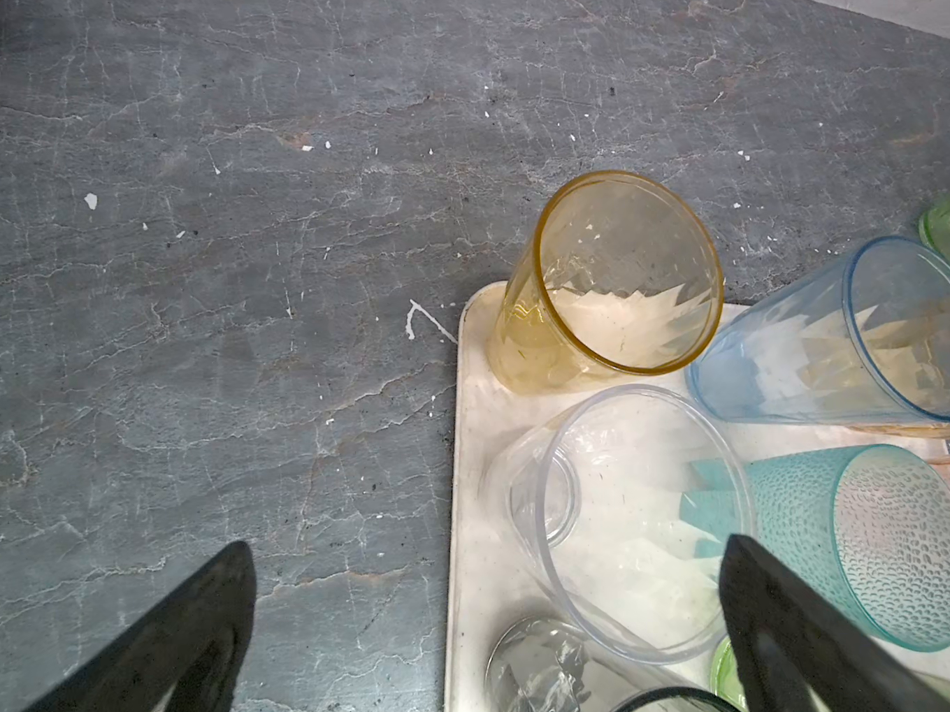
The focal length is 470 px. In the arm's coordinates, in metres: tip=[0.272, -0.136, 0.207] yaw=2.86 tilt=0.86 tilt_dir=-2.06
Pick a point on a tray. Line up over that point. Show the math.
Tray: at (493, 589)
Spot straight below the gripper: (407, 526)
Offset right in the image ~ 0.051 m
Offset up in the image ~ -0.032 m
Image right, in the arm's axes = (cos(yaw), sin(yaw)) = (cos(2.86), sin(2.86)) = (-0.961, 0.278)
Image up, in the arm's axes = (-sin(yaw), cos(yaw)) = (-0.278, -0.961)
Move = offset right * image right + offset up * image up = 0.051 * (-0.961, 0.278) + (-0.032) * (-0.278, -0.961) = (-0.040, 0.045) m
Goal = tip + move = (0.272, -0.136) + (-0.040, 0.045) = (0.232, -0.091) m
Length of the move = sqrt((-0.040)**2 + 0.045**2) = 0.060 m
Lined up before moving (within 0.02 m)? 0.060 >= 0.02, so no
